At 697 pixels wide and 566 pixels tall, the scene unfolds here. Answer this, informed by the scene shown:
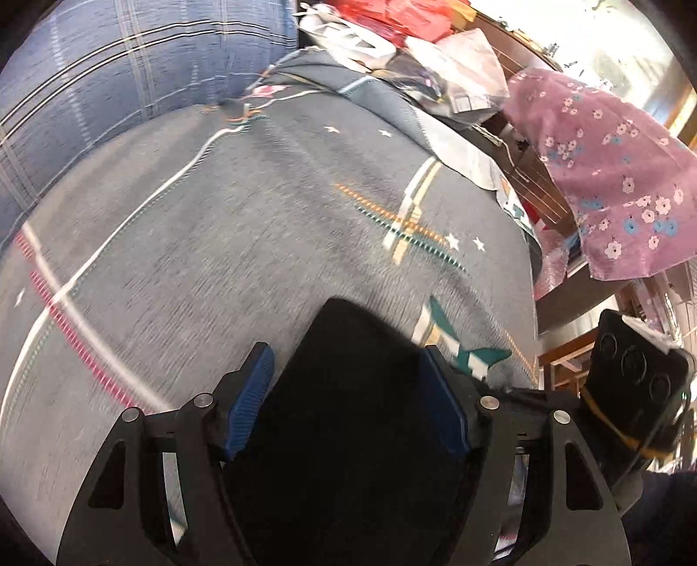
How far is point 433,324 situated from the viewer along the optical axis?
0.161m

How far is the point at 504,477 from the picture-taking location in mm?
43

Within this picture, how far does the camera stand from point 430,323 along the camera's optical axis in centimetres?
15.8

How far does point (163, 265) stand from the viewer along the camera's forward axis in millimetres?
128

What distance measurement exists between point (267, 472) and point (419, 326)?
0.375 ft

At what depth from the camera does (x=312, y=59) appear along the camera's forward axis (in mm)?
305

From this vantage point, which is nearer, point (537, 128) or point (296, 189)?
point (296, 189)

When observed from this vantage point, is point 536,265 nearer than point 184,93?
No

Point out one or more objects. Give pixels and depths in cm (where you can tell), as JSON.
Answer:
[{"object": "pink floral cloth", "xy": [610, 183]}, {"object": "grey patterned bedspread", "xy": [262, 240], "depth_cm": 15.3}]

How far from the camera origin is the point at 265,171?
0.602ft

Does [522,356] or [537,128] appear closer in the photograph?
[522,356]

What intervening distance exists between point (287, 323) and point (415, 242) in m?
0.114

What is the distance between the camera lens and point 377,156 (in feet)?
0.809

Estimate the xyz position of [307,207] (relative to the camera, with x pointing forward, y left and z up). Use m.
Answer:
(0.174, 0.025, 0.053)

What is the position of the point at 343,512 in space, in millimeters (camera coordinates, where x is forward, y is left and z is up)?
(90, 1, -104)

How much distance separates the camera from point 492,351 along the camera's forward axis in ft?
0.574

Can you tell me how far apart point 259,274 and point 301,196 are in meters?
0.068

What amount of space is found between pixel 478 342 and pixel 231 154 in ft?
0.790
